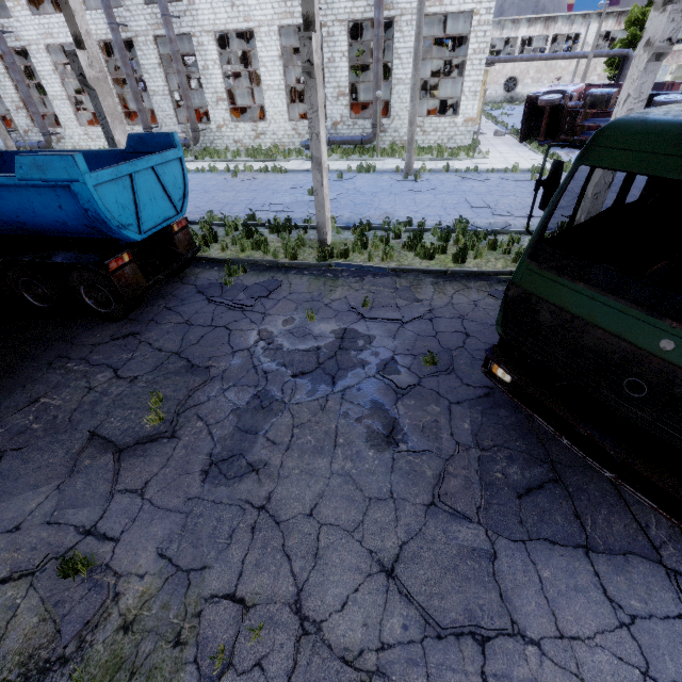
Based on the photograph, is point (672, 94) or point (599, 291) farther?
point (672, 94)

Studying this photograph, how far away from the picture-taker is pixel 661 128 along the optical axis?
2.64m

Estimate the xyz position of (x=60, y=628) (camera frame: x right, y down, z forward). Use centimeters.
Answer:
(-267, 273, 324)

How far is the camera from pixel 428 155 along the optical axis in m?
21.8

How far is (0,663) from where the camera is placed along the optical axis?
3.06 meters

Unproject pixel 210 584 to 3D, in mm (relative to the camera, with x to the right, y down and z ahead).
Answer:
(-1331, 2482, 3477)

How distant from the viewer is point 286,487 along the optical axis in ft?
14.0

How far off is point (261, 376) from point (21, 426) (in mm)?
3596

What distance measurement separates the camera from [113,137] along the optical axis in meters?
9.65

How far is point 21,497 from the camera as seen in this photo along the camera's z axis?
4.31 m

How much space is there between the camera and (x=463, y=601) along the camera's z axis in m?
3.23

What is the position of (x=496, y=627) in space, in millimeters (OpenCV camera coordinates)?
(1388, 2561, 3053)

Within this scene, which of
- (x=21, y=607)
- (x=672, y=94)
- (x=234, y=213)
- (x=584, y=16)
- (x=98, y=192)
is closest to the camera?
(x=21, y=607)

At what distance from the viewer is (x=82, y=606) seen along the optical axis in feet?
10.9

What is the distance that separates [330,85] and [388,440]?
26.1 m

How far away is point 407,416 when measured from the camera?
5.02 m

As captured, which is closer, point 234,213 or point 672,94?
point 234,213

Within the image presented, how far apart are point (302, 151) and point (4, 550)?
2469 cm

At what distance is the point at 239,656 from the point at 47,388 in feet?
17.9

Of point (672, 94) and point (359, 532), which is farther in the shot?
point (672, 94)

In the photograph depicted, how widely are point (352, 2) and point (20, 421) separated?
26.9 meters

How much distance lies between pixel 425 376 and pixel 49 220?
7.52m

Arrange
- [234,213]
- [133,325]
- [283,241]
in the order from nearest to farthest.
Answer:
[133,325], [283,241], [234,213]
